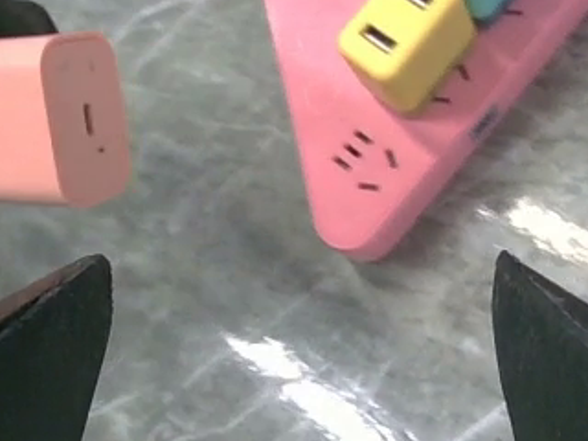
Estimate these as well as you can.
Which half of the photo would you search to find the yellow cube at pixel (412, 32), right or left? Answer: right
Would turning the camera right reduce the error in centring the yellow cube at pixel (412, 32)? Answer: yes
